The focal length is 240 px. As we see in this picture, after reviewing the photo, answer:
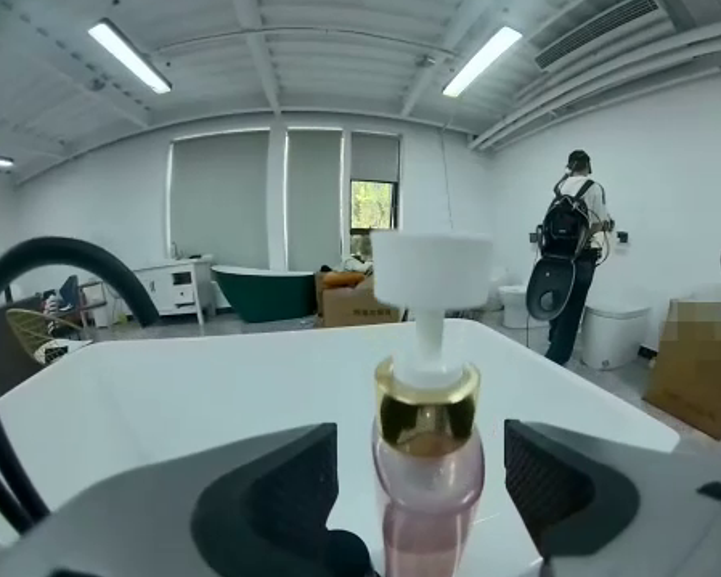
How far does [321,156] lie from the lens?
3.232 metres

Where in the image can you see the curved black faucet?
(63, 245)

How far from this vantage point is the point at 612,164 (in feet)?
4.591

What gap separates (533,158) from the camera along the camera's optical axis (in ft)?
7.959

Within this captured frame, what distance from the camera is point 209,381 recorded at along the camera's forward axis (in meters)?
0.519

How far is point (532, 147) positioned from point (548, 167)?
0.434m

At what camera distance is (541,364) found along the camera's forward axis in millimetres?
446

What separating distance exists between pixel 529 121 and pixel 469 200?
1474mm

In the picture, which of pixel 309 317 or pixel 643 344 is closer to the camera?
pixel 643 344

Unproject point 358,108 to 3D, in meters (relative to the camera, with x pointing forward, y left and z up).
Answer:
(2.864, 0.123, 2.356)

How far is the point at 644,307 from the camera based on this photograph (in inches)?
40.81

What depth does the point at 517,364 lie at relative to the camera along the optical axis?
49.1 centimetres

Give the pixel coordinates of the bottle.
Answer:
(426,495)

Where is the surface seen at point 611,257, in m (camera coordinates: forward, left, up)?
(1.538, -2.338, 0.356)

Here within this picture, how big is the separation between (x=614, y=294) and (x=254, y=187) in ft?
14.430

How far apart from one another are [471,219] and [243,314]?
345.1 cm

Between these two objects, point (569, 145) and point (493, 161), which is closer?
point (569, 145)

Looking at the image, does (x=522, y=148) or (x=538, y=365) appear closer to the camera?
(x=538, y=365)

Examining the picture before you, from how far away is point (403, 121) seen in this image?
318.8 cm
